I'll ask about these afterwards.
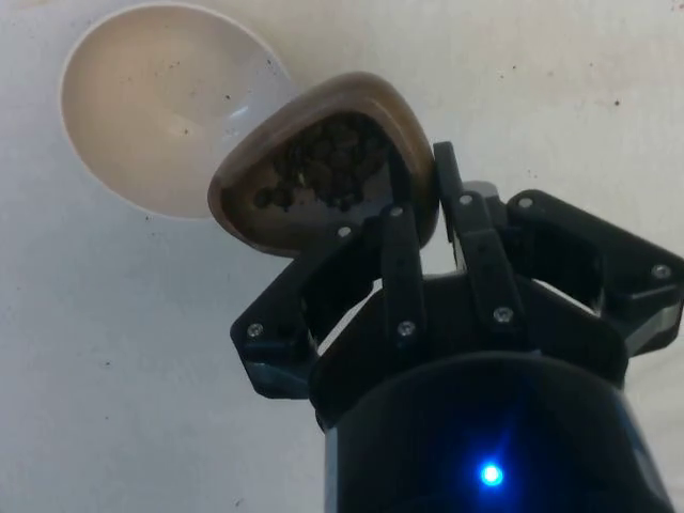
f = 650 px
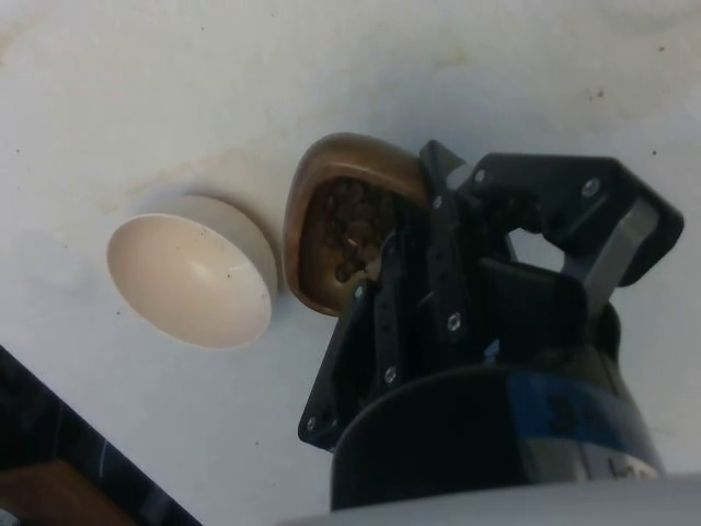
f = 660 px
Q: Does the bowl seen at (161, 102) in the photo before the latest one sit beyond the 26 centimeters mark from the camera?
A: Yes.
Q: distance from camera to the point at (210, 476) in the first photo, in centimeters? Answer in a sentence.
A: The photo places the point at (210, 476) in the first photo at a depth of 61.5 centimeters.
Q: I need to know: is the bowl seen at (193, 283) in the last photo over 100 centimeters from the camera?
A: No.
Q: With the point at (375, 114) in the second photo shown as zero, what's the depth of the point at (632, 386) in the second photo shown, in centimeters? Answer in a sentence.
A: How much farther the point at (632, 386) in the second photo shown is than the point at (375, 114) in the second photo shown from the camera: 8.0 centimeters.
